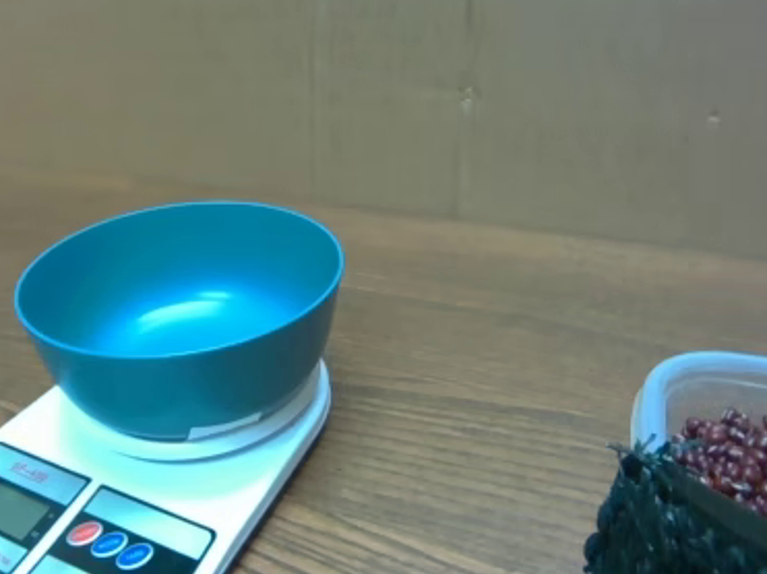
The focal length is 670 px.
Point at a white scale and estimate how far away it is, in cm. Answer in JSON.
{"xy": [110, 521], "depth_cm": 30.2}
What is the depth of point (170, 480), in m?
0.319
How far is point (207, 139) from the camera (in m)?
0.730
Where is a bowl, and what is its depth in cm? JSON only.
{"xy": [174, 302], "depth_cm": 42.1}
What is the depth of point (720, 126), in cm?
51.5
